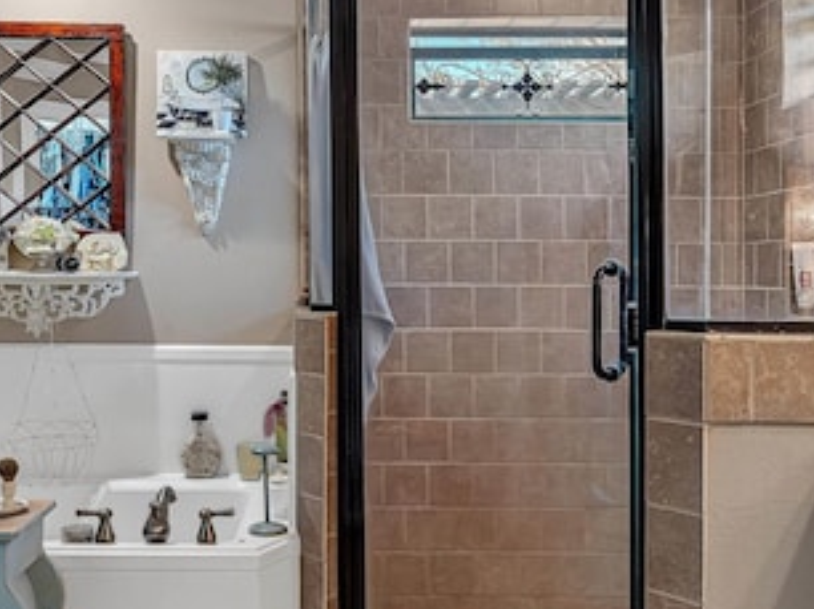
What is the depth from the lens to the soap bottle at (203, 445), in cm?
304.5
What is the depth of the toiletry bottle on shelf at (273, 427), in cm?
298.0
